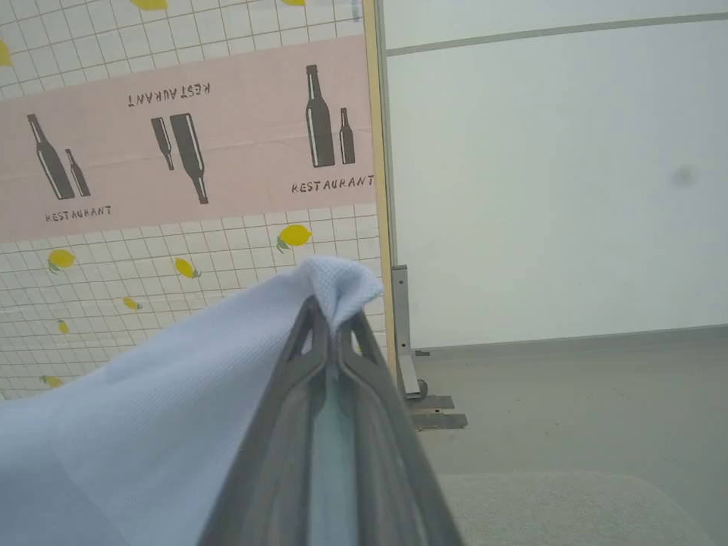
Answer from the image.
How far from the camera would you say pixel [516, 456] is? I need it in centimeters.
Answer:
It's roughly 82.9 centimeters from the lens.
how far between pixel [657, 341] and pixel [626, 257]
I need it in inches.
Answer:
Around 12.1 inches, point to point.
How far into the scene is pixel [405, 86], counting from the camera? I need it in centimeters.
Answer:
About 80.6 centimeters from the camera.
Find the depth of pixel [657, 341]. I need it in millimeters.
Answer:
1117 millimeters.
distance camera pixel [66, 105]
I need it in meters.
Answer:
Its depth is about 0.632 meters.
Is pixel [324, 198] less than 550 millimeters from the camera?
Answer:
Nope.
